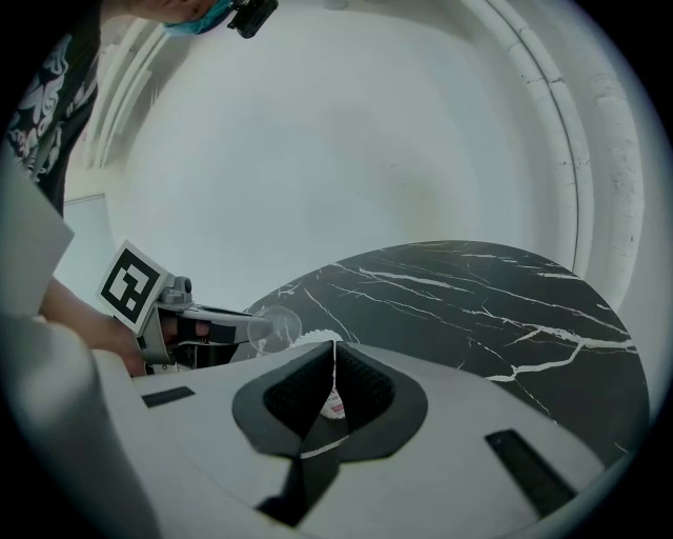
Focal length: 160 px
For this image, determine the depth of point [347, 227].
598 mm
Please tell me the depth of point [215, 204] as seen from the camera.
644 mm
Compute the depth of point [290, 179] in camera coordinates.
564 mm
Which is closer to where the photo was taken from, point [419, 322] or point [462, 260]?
Point [419, 322]
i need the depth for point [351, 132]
464 mm
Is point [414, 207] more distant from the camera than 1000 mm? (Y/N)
N
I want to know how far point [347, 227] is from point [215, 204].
674 mm
